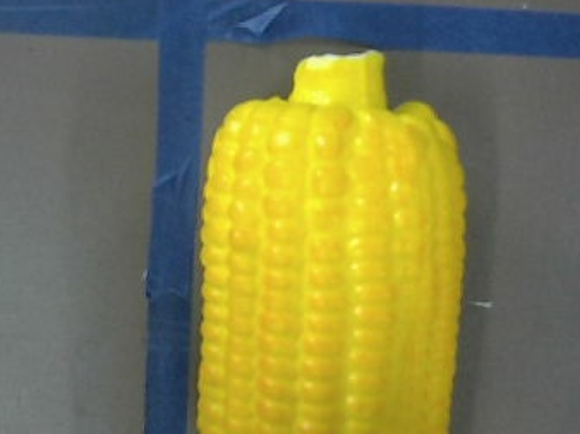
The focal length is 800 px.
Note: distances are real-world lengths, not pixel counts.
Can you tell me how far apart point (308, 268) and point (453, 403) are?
0.072 meters

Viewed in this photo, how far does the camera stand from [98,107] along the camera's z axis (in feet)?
0.566

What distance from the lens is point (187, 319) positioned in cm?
17.9

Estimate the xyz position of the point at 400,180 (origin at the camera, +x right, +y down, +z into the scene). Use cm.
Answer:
(1.9, -0.6, 13.7)

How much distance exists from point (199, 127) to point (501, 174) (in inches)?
2.72

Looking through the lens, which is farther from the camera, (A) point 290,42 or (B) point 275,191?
(A) point 290,42

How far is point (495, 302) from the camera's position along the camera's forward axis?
0.614ft

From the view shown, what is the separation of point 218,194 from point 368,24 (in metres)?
0.057

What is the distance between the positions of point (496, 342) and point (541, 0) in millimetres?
78

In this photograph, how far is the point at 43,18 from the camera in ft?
0.556

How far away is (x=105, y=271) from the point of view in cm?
17.6

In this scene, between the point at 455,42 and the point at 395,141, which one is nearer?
the point at 395,141

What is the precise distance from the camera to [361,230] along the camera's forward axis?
0.445ft

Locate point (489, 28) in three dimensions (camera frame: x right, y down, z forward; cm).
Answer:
(4.4, -4.2, 18.0)

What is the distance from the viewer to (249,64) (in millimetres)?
175

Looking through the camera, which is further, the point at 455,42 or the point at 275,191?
the point at 455,42

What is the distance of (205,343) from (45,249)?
0.046m

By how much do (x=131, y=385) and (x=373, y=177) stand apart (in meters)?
0.081

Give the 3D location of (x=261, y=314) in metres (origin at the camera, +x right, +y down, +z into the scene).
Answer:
(-0.005, 0.017, 0.142)

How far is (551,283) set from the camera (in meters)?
0.188

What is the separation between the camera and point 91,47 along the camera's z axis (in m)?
0.171
